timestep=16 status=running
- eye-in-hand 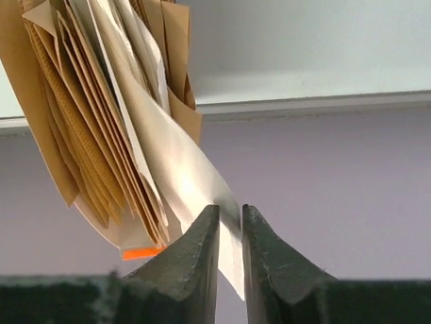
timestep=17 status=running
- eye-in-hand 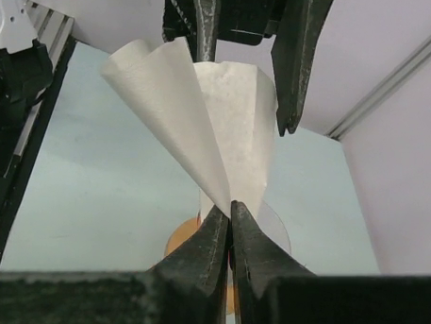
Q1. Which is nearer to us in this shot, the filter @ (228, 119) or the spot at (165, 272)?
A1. spot at (165, 272)

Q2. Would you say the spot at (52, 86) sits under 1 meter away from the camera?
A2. yes

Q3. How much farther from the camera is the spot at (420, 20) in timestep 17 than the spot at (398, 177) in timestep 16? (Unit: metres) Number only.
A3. 0.411

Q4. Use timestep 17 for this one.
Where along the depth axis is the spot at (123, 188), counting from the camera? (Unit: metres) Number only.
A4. 0.600

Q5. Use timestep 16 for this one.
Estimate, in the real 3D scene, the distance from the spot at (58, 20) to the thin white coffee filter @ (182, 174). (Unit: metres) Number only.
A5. 0.083

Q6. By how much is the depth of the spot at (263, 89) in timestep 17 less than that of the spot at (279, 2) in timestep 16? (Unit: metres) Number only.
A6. 0.083

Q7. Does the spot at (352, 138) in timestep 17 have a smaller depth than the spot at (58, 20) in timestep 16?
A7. no

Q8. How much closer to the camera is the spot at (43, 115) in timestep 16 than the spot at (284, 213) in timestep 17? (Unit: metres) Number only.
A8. 0.548

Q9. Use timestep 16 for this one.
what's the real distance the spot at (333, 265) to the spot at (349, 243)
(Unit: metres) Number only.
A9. 0.027

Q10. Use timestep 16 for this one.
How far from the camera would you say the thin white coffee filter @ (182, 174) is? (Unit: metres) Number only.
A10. 0.163

